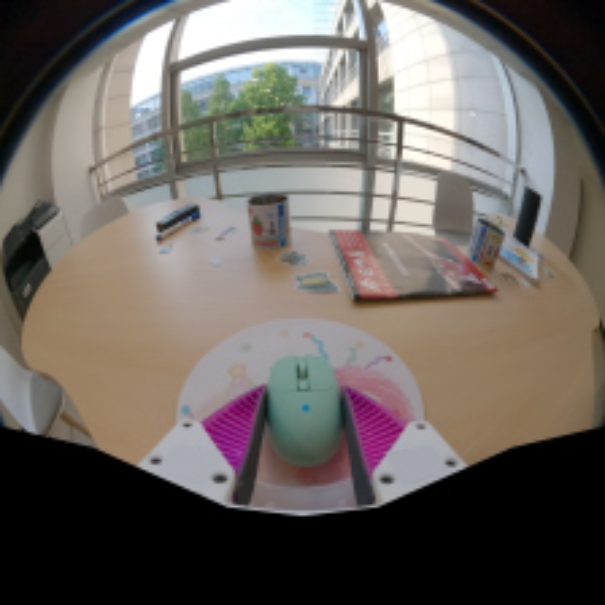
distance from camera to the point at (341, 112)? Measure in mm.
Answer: The point at (341, 112) sits about 1172 mm away.
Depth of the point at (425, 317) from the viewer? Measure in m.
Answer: It's about 0.278 m away.
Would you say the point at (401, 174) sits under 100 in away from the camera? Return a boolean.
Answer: True
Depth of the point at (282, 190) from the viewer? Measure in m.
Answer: Depth: 1.609 m.
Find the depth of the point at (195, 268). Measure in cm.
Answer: 37.1 cm from the camera.
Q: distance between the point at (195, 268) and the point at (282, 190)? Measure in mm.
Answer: 1455 mm
